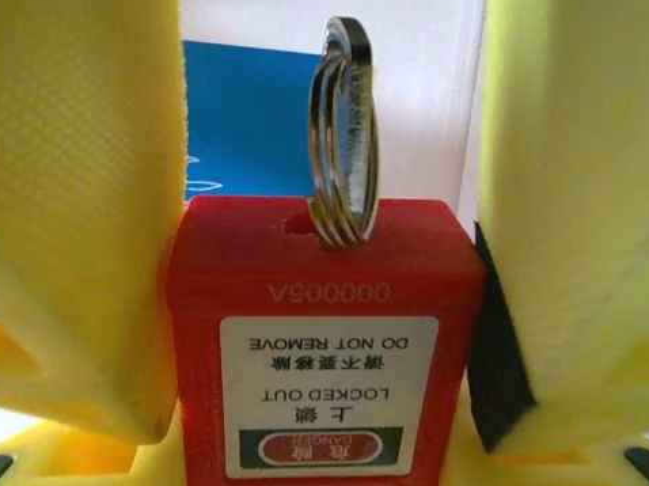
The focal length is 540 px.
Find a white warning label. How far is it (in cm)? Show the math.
Position in the image: (325, 393)
Edges: (223, 397), (422, 397)
Apparent size = 422 - 223 = 199 px
Real size ≈ 2.6 cm
Depth = focal length × real size / apparent size = 540 × 2.6 / 199 = 7.1 cm
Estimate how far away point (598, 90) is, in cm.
3.9
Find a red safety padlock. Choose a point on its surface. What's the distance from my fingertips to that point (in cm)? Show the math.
Where the fingertips would meet: at (317, 393), depth ≈ 9.4 cm
Red safety padlock: at (322, 359), depth ≈ 6.6 cm
Forward = object depth - fingertip depth = 6.6 - 9.4 = -2.8 cm
Right of the fingertips ≈ 0.0 cm
Down from the fingertips ≈ -1.5 cm
Total distance = √(forward² + right² + down²) = √((-2.8)² + 0.0² + (-1.5)²) = 3.2 cm
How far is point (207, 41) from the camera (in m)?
0.611
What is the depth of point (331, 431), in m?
0.072
